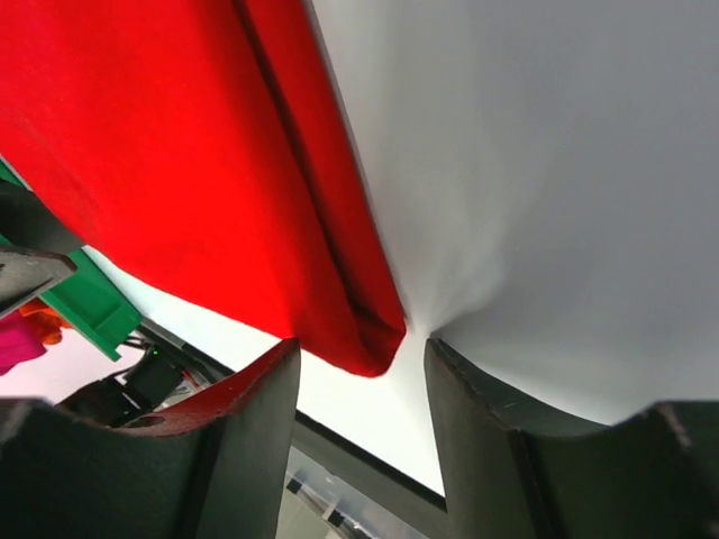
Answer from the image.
Q1. Who's closer to the camera, the spot at (x=426, y=175) or the spot at (x=344, y=233)? Reply in plain English.
A1. Of the spot at (x=426, y=175) and the spot at (x=344, y=233), nearest the camera position is the spot at (x=426, y=175).

Q2. Would you say the spot at (x=372, y=240) sits under 30 cm away from the camera? Return a boolean.
A2. true

Q3. How much farther from the viewer is the spot at (x=326, y=100) than the spot at (x=466, y=62)? Answer in centimeters. Reply in plain English.
A3. The spot at (x=326, y=100) sits deeper in the scene than the spot at (x=466, y=62), by 2.3 cm.

Q4. the depth at the spot at (x=296, y=206)? Answer in centimeters. Reply in plain English.
A4. The z-distance from the camera to the spot at (x=296, y=206) is 12.9 cm.

Q5. Range to the spot at (x=552, y=240)? Answer in centimeters. Reply in plain English.
A5. From the viewpoint of this photo, the spot at (x=552, y=240) is 10.4 cm away.

Q6. Say how far the spot at (x=296, y=206) is from the spot at (x=372, y=240). Answer in centimeters. Reply in plain English.
A6. Straight-line distance, the spot at (x=296, y=206) to the spot at (x=372, y=240): 2.5 cm.

